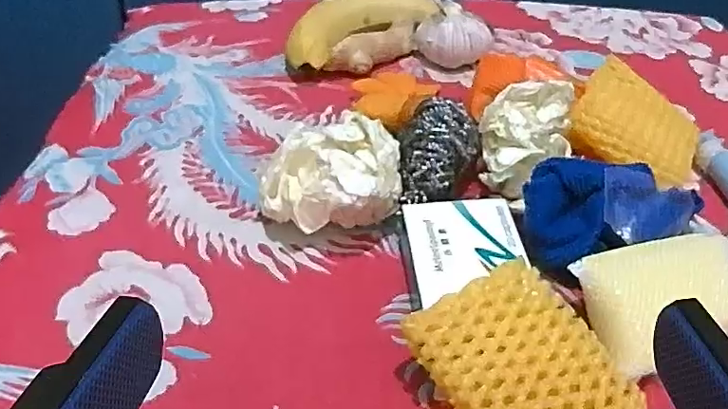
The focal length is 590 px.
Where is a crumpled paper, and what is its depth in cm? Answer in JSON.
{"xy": [332, 182], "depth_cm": 25.5}
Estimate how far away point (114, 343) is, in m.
0.089
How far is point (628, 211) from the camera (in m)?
0.251
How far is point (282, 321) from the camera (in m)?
0.235
